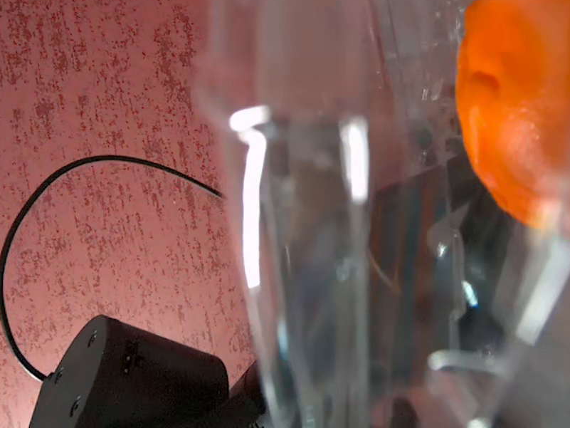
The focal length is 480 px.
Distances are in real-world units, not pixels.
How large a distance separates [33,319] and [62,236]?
0.107 metres

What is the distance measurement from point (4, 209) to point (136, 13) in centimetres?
29.8

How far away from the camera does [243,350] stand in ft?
2.286

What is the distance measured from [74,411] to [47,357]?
0.557 meters

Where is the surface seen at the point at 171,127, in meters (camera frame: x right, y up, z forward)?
(-0.152, 0.115, 0.680)

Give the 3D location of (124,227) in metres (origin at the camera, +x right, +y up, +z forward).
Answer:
(-0.211, -0.012, 0.691)

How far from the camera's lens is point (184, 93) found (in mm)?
676

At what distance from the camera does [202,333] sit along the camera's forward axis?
0.694 metres

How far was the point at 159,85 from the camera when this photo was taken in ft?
2.220

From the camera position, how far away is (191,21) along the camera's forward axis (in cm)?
67.1

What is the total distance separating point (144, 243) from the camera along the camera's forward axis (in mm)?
691

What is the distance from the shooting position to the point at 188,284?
2.271 feet

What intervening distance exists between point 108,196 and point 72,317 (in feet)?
0.505

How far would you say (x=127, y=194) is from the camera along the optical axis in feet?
2.257

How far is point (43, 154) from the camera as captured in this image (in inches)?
27.12

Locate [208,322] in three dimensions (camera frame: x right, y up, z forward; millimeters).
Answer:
(-97, -132, 694)
